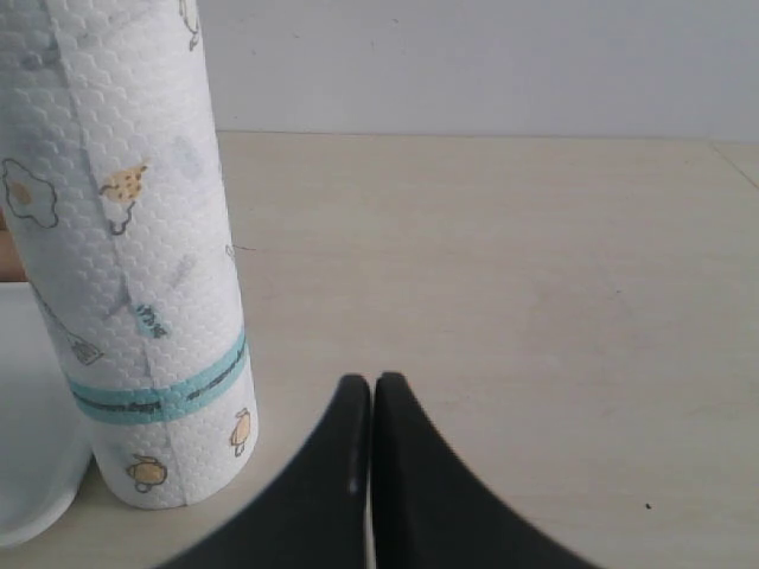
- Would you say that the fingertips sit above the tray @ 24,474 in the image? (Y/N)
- Y
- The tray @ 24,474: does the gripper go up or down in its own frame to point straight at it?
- down
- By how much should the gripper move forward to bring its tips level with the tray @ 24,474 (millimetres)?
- approx. 142 mm
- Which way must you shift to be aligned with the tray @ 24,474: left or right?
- left
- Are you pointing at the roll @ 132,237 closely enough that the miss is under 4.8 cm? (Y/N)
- N
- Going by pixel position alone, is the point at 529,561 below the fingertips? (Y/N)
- Y
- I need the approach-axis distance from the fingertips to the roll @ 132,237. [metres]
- approx. 0.099 m
